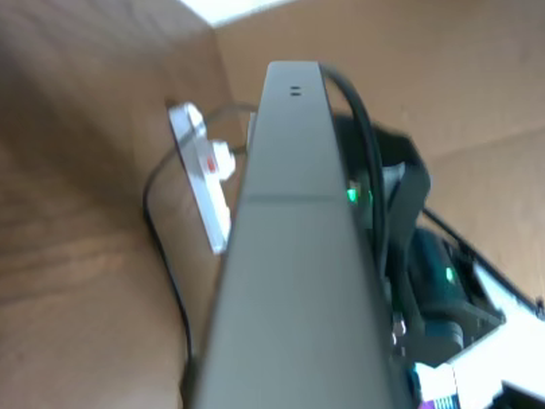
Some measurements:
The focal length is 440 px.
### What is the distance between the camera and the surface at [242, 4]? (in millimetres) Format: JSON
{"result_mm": 928}

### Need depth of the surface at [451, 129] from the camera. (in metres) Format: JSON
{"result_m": 0.943}

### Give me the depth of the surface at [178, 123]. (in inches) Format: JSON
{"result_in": 23.6}

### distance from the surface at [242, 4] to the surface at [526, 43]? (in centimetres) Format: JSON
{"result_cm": 59.9}

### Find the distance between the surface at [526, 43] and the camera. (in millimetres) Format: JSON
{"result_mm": 883}

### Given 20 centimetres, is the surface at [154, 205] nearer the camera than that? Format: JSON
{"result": false}

